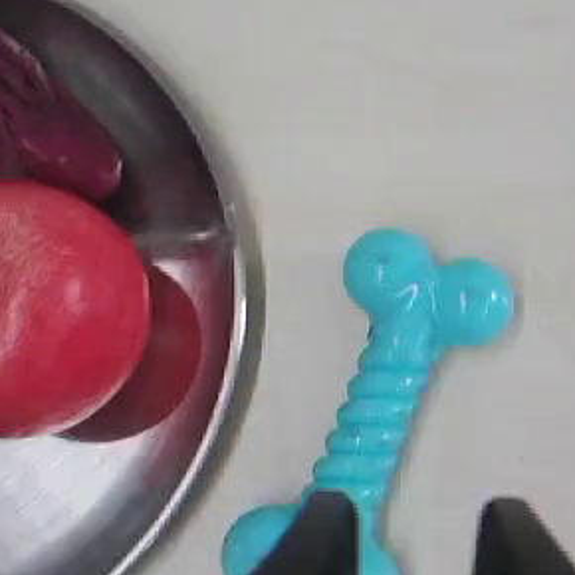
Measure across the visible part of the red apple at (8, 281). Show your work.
Real size ≈ 7.8 cm
Edge pixels: (8, 181), (8, 437)
Size in pixels = 437 - 181 = 256 px
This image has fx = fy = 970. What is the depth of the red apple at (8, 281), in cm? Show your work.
Distance from the camera = focal length × real size / size in pixels = 970 × 7.8 / 256 = 29.6 cm
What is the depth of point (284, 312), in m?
0.354
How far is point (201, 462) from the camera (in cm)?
33.2
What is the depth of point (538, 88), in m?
0.363
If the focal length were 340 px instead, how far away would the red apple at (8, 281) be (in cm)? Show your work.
Distance from the camera = focal length × real size / size in pixels = 340 × 7.8 / 256 = 10.4 cm
